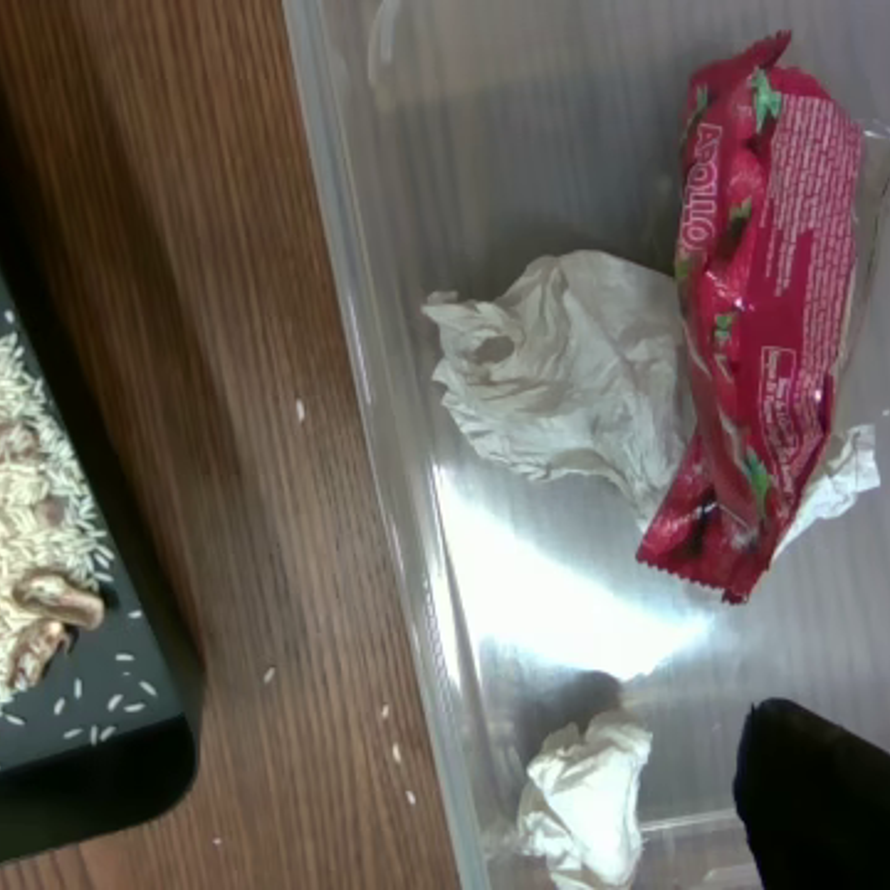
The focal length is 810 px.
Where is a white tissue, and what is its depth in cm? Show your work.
Position in the image: (579, 829)
Opposite edges: (522, 794), (633, 803)
Apparent span = √((633 − 522)² + (803 − 794)²) = 111 px
True span ≈ 3.3 cm
Distance from the camera = focal length × true span ÷ apparent span = 810 × 3.3 ÷ 111 = 24.1 cm
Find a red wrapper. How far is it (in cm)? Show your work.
Position in the image: (777, 161)
Opposite edges: (671, 573), (811, 78)
Apparent span = √((811 − 671)² + (573 − 78)²) = 514 px
True span ≈ 12.7 cm
Distance from the camera = focal length × true span ÷ apparent span = 810 × 12.7 ÷ 514 = 20.0 cm
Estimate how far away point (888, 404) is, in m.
0.24
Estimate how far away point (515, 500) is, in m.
0.25
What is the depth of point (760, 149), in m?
0.19
